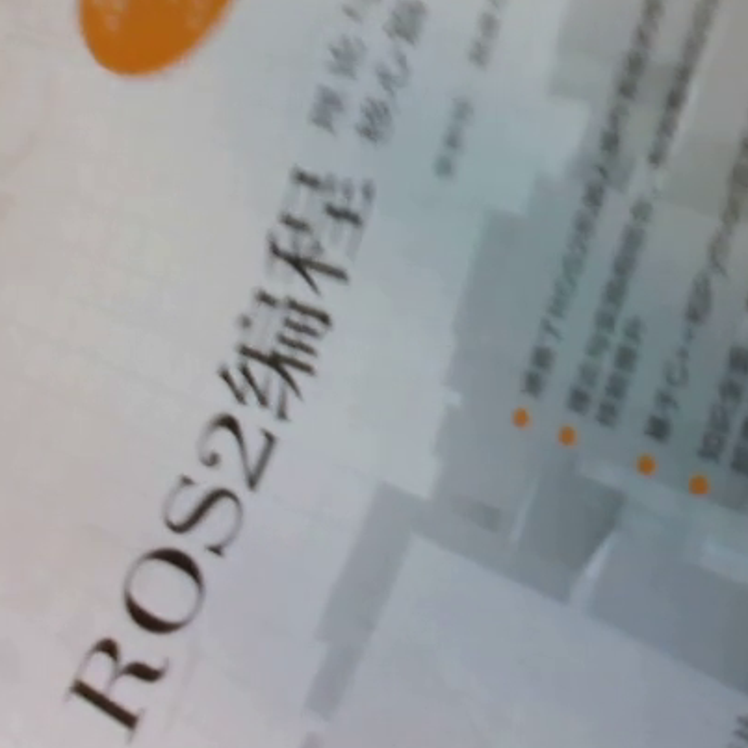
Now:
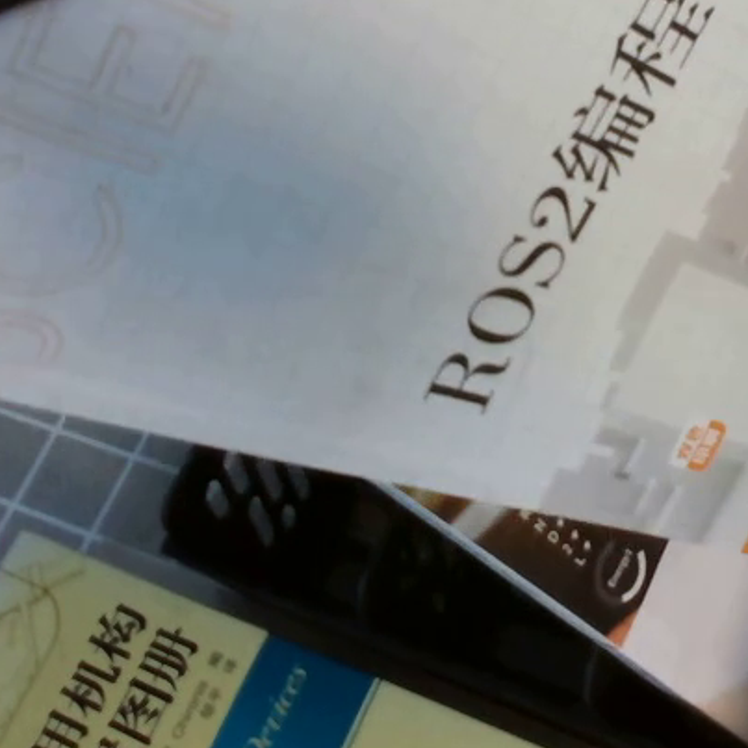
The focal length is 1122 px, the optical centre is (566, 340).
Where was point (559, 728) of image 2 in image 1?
out of view
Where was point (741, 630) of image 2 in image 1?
out of view
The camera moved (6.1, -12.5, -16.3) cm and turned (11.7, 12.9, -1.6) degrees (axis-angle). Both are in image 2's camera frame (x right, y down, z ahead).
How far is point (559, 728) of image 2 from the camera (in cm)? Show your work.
Match in image 1: out of view, so can't triangulate
Depth ≈ 33.8 cm
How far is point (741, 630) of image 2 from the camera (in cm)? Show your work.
Match in image 1: out of view, so can't triangulate
Depth ≈ 32.2 cm
